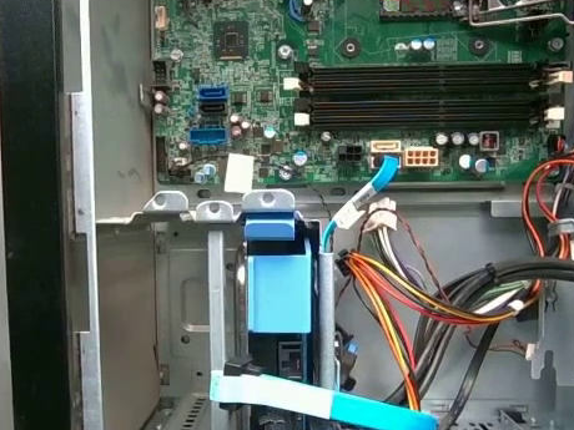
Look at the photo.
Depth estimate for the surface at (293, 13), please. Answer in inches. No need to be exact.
12

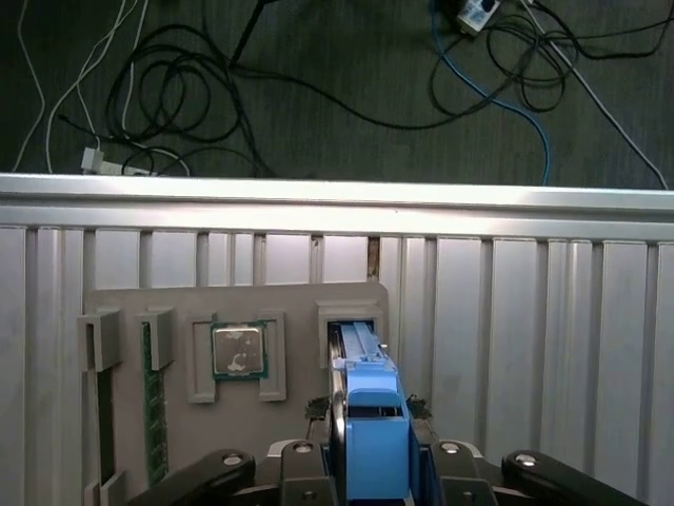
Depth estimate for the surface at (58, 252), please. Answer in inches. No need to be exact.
11

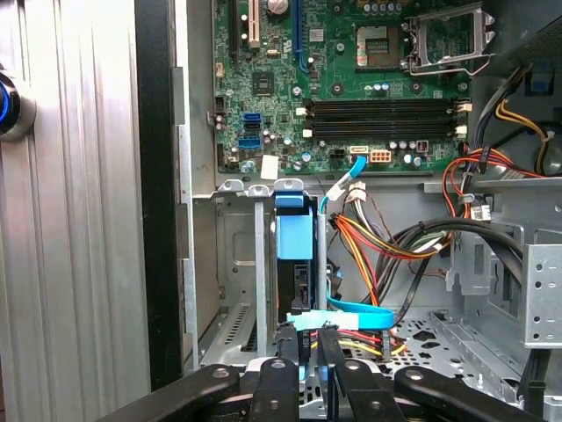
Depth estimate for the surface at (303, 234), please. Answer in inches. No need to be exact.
8

